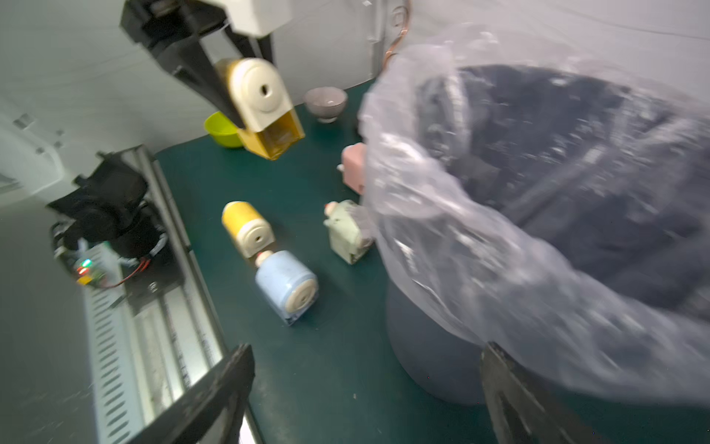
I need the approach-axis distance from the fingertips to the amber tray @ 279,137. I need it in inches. Approximately 8.2 inches.
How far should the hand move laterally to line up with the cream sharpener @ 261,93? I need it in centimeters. Probably 9.2 centimeters to the left.
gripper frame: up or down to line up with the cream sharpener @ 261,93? Move up.
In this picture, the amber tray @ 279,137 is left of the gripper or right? Left, that's it.
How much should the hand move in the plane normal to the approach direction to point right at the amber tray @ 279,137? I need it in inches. You'd move 3.7 inches to the left and 1.6 inches up.
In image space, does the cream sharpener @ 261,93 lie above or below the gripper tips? The cream sharpener @ 261,93 appears above the gripper tips in the frame.
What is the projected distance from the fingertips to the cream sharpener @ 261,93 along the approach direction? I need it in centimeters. Around 17.7 centimeters forward.
